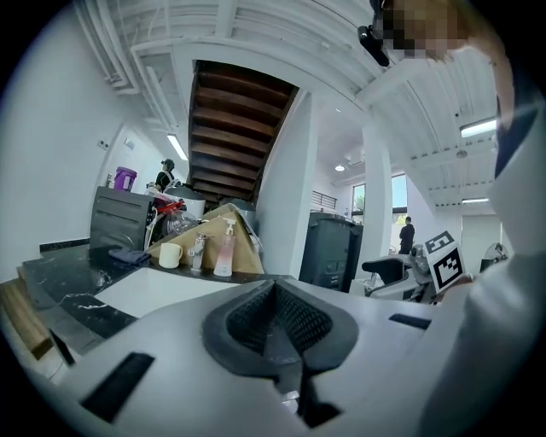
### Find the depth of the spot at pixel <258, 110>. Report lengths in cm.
137.1 cm

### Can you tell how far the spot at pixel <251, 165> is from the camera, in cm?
203.1 cm

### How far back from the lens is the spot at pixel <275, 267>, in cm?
120.9 cm

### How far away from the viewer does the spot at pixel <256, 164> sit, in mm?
2037 mm

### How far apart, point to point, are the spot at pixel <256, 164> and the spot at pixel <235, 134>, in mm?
578 mm

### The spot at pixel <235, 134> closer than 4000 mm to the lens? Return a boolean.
true

